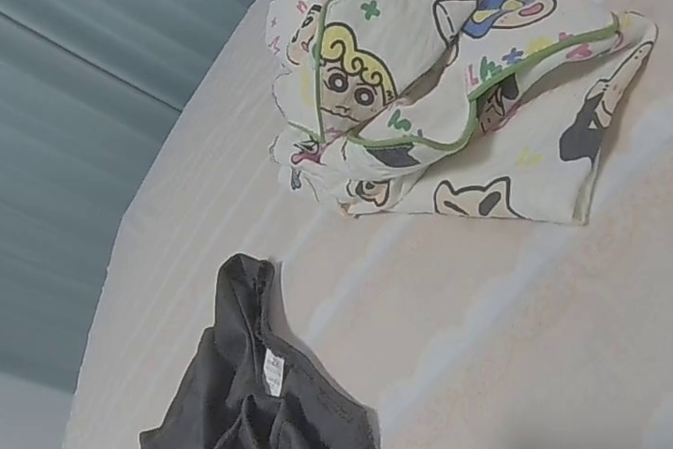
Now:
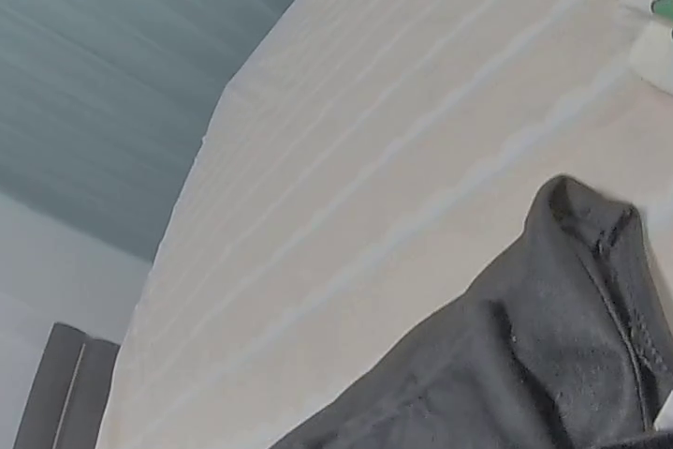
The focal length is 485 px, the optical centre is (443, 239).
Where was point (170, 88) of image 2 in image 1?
[78, 226]
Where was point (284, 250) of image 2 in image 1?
[153, 338]
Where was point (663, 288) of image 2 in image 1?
[280, 300]
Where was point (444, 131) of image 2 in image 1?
[224, 237]
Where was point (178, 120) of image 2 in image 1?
[89, 255]
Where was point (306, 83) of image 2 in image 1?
[170, 212]
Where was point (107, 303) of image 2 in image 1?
[45, 441]
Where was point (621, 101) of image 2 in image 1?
[285, 202]
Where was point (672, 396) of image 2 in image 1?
[267, 349]
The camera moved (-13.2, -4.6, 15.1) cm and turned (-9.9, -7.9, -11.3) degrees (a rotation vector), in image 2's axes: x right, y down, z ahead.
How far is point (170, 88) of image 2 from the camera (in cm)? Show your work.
In image 1: (78, 226)
Lens distortion: too large to triangulate
Depth: about 155.0 cm
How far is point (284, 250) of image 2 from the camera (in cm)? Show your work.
In image 1: (153, 338)
Lens distortion: too large to triangulate
Depth: about 38.6 cm
